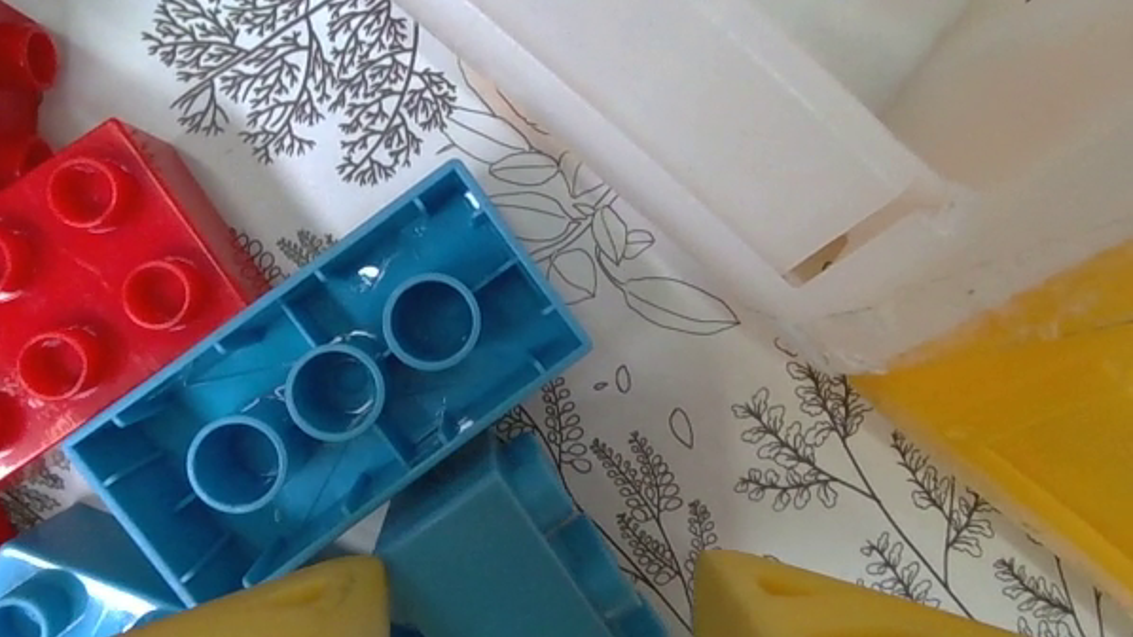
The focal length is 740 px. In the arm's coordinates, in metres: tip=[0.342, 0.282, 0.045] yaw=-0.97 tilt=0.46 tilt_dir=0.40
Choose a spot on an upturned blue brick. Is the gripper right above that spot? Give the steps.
Upturned blue brick: pixel (328, 393)
Where the gripper would land: (541, 588)
Error right in the image ~ -0.028 m
Error up in the image ~ 0.024 m
Image right, in the arm's axes = (cos(yaw), sin(yaw)) = (cos(-0.97), sin(-0.97)) = (0.565, -0.825)
Image up, in the arm's axes = (-sin(yaw), cos(yaw)) = (0.825, 0.565)
Move = error right * image right + error up * image up = -0.028 * (0.565, -0.825) + 0.024 * (0.825, 0.565) = (0.004, 0.037) m
Target = tip + move = (0.342, 0.282) + (0.004, 0.037) = (0.346, 0.319) m
Length of the move = sqrt(0.004**2 + 0.037**2) = 0.037 m
Lined up (within 0.02 m)? 0.037 >= 0.02, so no
